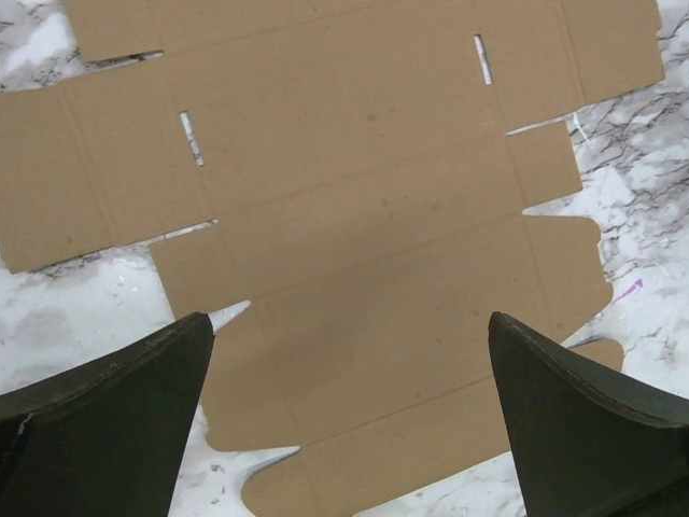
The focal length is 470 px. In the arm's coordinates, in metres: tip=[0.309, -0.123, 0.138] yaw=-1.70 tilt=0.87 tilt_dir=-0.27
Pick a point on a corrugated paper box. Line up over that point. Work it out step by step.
Corrugated paper box: pixel (365, 182)
Where the gripper would land: (320, 294)
Offset right in the image ≈ 0.026 m
Offset up in the image ≈ 0.065 m
Image right, in the arm's axes = (cos(yaw), sin(yaw)) = (cos(-1.70), sin(-1.70)) = (-0.129, -0.992)
Image up, in the arm's axes = (-sin(yaw), cos(yaw)) = (0.992, -0.129)
Move = offset right × image right + offset up × image up = 0.026 × (-0.129, -0.992) + 0.065 × (0.992, -0.129) = (0.061, -0.034) m
Target = tip + move = (0.309, -0.123) + (0.061, -0.034) = (0.370, -0.157) m
Distance to move = √(0.061² + (-0.034)²) = 0.070 m
Lined up before the move (within 0.02 m)? 0.070 ≥ 0.02, so no
